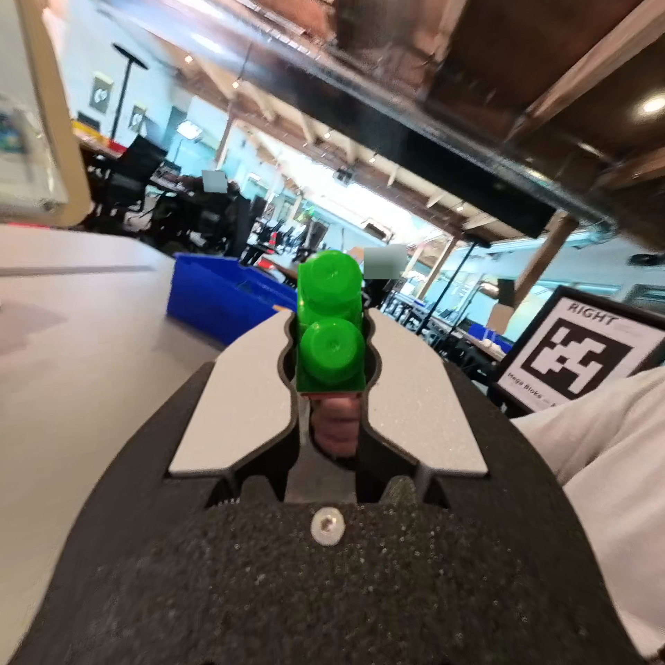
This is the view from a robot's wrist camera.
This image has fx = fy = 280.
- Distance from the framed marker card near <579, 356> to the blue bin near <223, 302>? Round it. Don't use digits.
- Twenty-nine inches
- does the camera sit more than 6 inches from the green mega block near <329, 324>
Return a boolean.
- False
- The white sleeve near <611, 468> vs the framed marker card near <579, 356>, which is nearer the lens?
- The white sleeve
